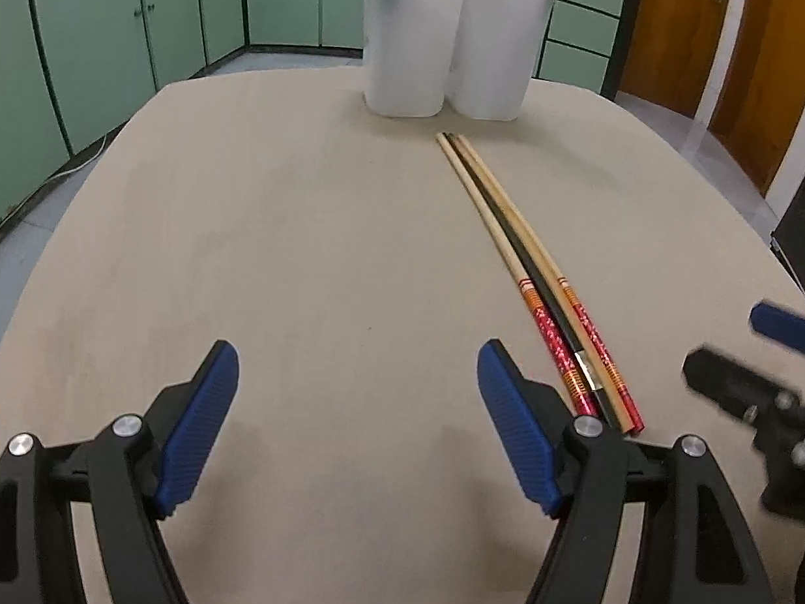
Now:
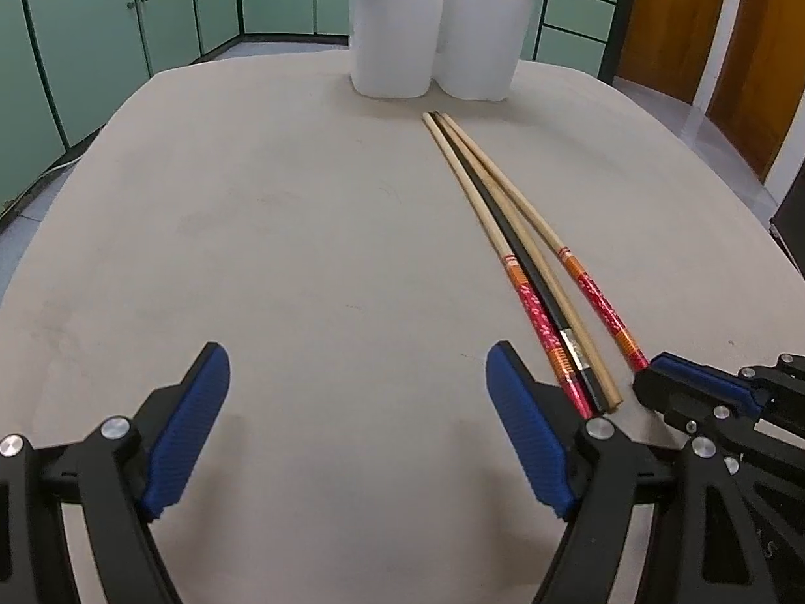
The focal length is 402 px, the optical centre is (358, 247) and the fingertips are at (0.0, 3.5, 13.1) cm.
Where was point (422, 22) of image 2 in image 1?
[436, 42]
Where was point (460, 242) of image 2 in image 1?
[477, 264]
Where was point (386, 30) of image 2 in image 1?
[401, 50]
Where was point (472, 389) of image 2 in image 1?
[473, 401]
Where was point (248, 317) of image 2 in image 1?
[259, 332]
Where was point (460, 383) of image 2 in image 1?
[465, 398]
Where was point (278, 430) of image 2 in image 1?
[289, 440]
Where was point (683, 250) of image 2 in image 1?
[684, 270]
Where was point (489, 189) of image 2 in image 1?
[504, 212]
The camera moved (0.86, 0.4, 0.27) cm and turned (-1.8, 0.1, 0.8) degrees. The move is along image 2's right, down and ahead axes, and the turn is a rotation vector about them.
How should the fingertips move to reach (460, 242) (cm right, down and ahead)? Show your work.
Same point in image 1: (477, 264)
Lens distortion: too large to triangulate
Depth by eye ≈ 18.9 cm
Right of the camera = (x - centre x) × depth / focal length = (460 - 358) × 18.9 / 402 = 4.8 cm
Down from the camera = (y - centre y) × depth / focal length = (242 - 247) × 18.9 / 402 = -0.2 cm
Offset = (right, down, depth) - fingertips = (4.8, -0.2, 18.9) - (0.0, 3.5, 13.1) = (4.8, -3.7, 5.8) cm
Between the fingers? no
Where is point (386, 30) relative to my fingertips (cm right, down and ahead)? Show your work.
Same point in image 1: (401, 50)
Lens distortion: too large to triangulate
Depth by eye ≈ 26.1 cm
Right of the camera ≈ 2.0 cm
Down from the camera ≈ -15.7 cm
Offset = (right, down, depth) - fingertips = (2.0, -15.7, 26.1) - (0.0, 3.5, 13.1) = (2.0, -19.2, 13.0) cm
Between the fingers? no
